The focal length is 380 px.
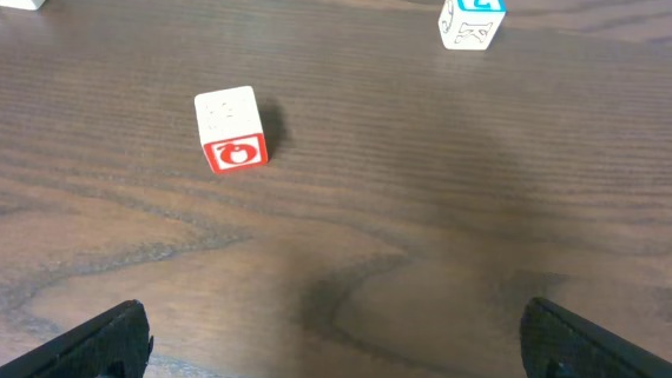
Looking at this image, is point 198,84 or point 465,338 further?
point 198,84

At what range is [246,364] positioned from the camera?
0.535 feet

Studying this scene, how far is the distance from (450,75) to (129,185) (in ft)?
0.662

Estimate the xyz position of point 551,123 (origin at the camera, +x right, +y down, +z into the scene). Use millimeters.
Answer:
(131, -40, 234)

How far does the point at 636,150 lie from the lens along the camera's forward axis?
0.748 ft

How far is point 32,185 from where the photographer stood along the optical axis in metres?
0.194

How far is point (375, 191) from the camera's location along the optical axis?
0.205 m

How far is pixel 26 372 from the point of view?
0.210ft

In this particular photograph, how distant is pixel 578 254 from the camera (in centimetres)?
19.5

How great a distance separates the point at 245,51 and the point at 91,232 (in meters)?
0.141

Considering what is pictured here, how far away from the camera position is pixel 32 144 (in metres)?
0.206

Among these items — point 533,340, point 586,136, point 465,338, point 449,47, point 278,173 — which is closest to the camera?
point 533,340

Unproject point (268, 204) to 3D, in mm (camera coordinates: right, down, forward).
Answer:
(-35, 8, 198)

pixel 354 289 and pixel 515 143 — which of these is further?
pixel 515 143

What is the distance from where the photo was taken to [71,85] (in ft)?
0.739

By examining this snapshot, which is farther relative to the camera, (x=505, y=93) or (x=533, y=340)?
(x=505, y=93)

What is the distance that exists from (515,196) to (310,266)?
0.117 meters

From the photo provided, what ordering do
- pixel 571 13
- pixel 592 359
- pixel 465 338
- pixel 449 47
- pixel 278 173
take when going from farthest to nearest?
pixel 571 13 → pixel 449 47 → pixel 278 173 → pixel 465 338 → pixel 592 359

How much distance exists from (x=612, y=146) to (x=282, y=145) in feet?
0.640

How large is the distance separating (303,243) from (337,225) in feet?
0.064

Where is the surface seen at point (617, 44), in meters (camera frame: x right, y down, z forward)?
(0.198, -0.102, 0.271)

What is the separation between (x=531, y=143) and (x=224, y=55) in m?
0.196

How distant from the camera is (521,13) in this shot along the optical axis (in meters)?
0.280
